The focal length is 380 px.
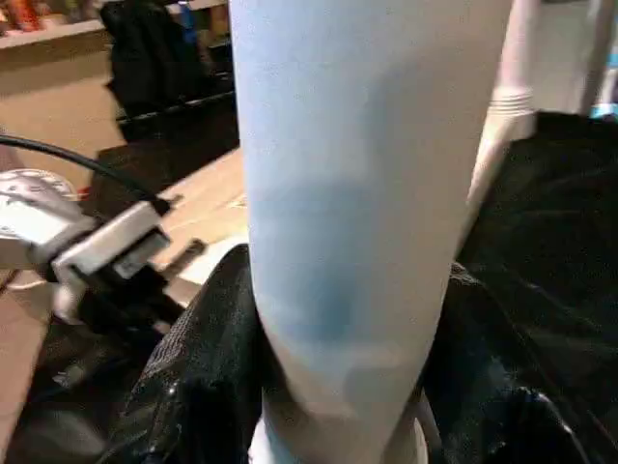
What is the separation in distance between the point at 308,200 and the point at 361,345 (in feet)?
0.092

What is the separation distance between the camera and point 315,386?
0.070 metres

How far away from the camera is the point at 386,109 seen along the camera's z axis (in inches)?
1.81

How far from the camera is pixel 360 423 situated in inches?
2.91

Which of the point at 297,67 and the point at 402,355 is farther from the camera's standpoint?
the point at 402,355

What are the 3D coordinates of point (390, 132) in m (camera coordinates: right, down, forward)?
(0.010, -0.013, 0.047)

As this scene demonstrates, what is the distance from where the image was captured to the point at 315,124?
4.8 centimetres

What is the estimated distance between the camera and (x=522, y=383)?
0.176 ft

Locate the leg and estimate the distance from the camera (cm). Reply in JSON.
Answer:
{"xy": [357, 194], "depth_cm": 5.2}

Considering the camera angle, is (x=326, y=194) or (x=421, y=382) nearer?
(x=326, y=194)

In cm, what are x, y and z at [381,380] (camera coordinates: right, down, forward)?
(1.4, 2.7, 7.0)

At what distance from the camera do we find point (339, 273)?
0.190 ft

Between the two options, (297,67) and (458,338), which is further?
(458,338)

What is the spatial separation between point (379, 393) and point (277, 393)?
0.020 m

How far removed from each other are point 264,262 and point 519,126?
20.14 inches

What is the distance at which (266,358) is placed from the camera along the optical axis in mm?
75

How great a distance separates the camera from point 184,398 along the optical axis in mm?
53
